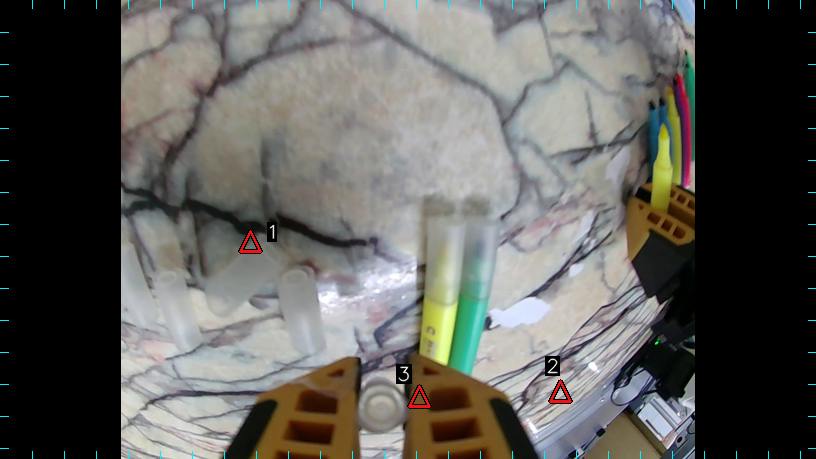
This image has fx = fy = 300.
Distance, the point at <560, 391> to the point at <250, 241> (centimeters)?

31.4 cm

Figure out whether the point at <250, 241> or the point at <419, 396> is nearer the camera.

the point at <419, 396>

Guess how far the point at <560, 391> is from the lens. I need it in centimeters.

22.5 cm

